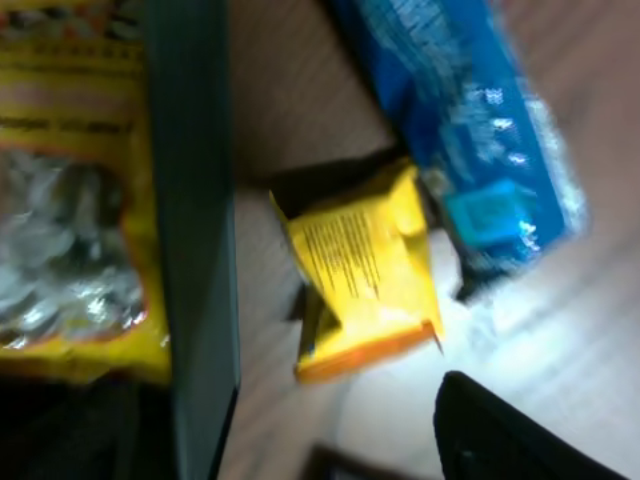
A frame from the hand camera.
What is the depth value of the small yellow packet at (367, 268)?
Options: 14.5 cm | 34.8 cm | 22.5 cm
14.5 cm
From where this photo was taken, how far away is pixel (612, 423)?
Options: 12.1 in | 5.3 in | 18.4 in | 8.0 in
8.0 in
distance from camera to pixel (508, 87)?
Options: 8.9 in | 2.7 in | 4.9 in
4.9 in
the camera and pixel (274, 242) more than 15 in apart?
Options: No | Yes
No
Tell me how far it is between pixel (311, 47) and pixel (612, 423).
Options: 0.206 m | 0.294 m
0.206 m
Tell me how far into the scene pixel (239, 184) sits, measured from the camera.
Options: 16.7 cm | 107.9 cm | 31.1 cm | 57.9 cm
16.7 cm
